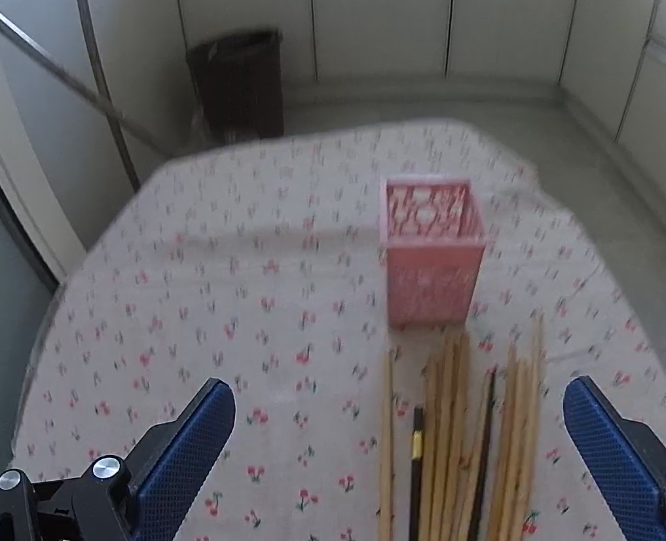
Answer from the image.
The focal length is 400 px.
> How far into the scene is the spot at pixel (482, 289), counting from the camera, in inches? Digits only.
13.9
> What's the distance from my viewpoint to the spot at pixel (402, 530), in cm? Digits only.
22.5
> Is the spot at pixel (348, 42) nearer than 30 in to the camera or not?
No
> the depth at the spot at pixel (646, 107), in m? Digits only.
0.722
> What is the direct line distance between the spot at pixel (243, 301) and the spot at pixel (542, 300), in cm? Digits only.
27.8
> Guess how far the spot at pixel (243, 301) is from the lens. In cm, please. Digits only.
37.3
